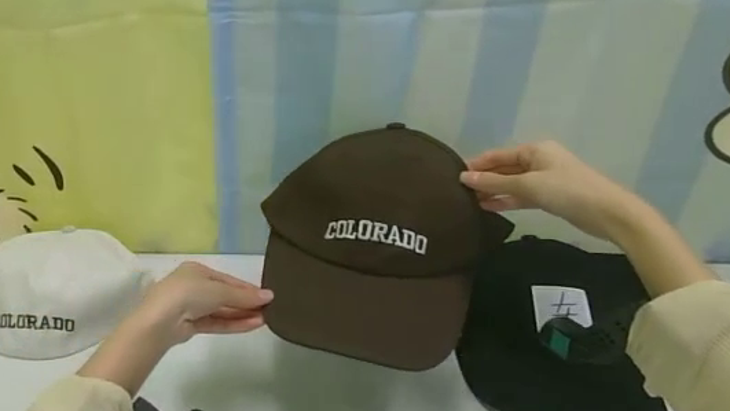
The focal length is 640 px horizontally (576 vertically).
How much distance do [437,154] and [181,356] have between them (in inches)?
12.67

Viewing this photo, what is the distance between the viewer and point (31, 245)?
0.567m

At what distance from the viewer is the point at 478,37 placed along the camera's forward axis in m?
0.625

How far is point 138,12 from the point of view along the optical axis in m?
0.545

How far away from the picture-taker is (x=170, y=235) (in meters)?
0.713

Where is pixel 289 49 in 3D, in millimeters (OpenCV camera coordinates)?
(-67, -159, 587)

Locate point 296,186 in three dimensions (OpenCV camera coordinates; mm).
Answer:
(-60, -18, 577)

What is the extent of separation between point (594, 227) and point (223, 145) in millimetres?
338

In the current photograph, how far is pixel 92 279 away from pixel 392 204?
0.926ft

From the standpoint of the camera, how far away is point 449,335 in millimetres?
538

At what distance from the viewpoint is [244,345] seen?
0.648m

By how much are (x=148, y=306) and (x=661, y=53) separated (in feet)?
1.774

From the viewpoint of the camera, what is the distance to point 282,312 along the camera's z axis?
525 millimetres

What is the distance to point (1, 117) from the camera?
586mm

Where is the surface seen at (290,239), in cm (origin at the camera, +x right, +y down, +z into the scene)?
(-6.2, 3.2, 55.0)

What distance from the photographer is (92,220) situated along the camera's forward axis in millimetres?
681
